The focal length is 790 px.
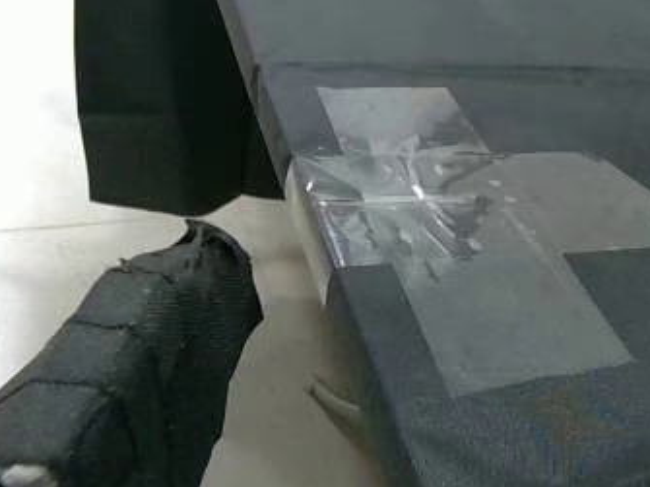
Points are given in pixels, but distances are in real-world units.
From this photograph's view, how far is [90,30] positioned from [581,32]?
59.5cm

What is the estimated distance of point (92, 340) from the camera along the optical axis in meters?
0.077

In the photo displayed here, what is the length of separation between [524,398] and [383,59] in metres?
0.187

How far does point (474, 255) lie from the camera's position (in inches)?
9.28

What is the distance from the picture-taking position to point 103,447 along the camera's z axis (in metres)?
0.070

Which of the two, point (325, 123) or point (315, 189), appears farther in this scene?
point (325, 123)

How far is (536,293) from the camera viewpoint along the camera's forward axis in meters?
0.225

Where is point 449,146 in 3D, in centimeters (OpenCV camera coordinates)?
(4.5, -3.5, 28.5)

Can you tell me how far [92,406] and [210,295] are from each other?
0.024 meters

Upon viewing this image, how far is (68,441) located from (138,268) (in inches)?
0.99

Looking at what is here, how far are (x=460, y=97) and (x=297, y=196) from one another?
9.6 cm

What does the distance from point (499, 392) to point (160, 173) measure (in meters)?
0.793

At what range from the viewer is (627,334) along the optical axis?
21.5 cm

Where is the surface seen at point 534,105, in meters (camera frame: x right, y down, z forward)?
(0.087, -0.057, 0.320)

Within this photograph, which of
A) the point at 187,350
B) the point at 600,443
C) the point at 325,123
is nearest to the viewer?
the point at 187,350

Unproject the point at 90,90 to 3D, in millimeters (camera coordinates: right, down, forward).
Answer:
(-248, -166, 887)

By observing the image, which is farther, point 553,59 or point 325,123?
point 553,59

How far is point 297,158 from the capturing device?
0.270 m

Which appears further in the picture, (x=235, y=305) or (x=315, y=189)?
(x=315, y=189)

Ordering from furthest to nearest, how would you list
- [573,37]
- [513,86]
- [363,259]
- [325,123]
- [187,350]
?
[573,37]
[513,86]
[325,123]
[363,259]
[187,350]

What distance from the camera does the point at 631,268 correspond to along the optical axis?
23.9cm

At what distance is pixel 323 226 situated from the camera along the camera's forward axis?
242 mm

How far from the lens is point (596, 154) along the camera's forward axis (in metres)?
0.295
